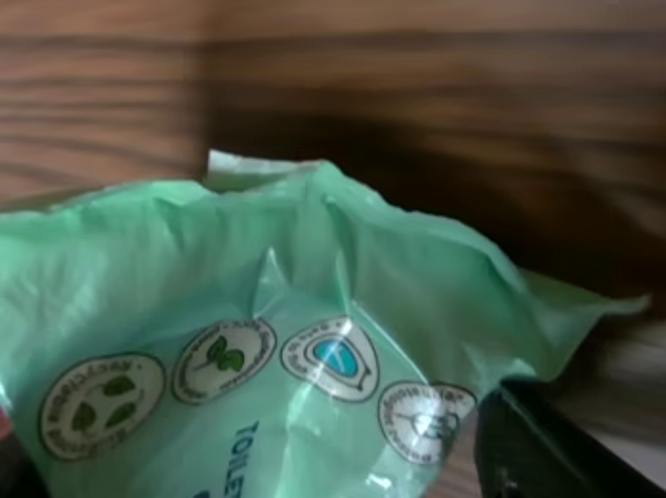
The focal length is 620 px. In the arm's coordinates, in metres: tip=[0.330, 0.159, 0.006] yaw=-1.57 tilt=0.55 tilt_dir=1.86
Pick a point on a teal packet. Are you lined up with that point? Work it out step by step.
Teal packet: at (243, 332)
Going straight down, the gripper lands at: (298, 406)
Offset right in the image ≈ -0.001 m
Offset up in the image ≈ 0.025 m
Image right, in the arm's axes = (cos(yaw), sin(yaw)) = (cos(-1.57), sin(-1.57)) = (0.001, -1.000)
Image up, in the arm's axes = (-sin(yaw), cos(yaw)) = (1.000, 0.001)
Move = offset right · image right + offset up · image up = -0.001 · (0.001, -1.000) + 0.025 · (1.000, 0.001) = (0.025, 0.001) m
Target = tip + move = (0.330, 0.159) + (0.025, 0.001) = (0.355, 0.160) m
Length of the move = √(0.025² + 0.001²) = 0.025 m
Lined up (within 0.02 m)? 0.025 ≥ 0.02, so no
